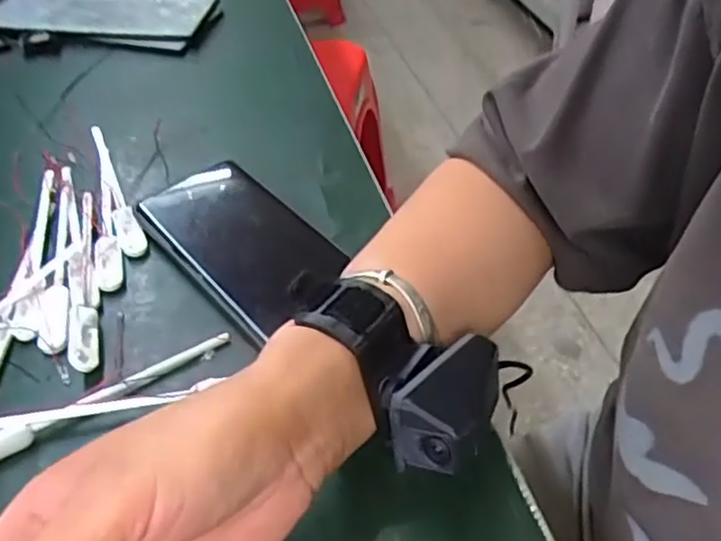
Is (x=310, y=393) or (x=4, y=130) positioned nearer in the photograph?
(x=310, y=393)

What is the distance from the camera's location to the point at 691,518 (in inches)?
11.06

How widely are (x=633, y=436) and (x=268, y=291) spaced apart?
0.641 feet

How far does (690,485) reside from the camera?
0.917 feet

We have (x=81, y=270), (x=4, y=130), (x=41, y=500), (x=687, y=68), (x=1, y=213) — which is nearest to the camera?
(x=41, y=500)

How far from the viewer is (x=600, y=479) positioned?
44.3 cm

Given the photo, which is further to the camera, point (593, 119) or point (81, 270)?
point (81, 270)

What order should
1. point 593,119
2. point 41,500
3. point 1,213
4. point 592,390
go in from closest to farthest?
1. point 41,500
2. point 593,119
3. point 1,213
4. point 592,390

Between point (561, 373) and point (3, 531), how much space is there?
42.69 inches

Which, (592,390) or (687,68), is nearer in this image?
(687,68)

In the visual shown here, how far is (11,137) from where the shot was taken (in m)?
0.497

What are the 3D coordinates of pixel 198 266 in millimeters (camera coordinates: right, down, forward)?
(-93, -2, 387)

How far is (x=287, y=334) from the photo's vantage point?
0.848ft

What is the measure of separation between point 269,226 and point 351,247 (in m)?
0.050

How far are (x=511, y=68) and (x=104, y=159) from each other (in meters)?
2.191

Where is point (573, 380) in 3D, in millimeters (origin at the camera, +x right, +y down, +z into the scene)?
(380, 195, 1192)

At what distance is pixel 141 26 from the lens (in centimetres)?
60.8

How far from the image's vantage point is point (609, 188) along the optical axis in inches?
11.88

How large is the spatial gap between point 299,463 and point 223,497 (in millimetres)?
35

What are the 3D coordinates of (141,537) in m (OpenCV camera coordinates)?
(-0.065, 0.080, 0.202)

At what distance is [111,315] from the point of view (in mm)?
379

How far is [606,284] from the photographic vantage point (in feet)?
1.217

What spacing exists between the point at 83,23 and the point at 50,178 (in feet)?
0.731
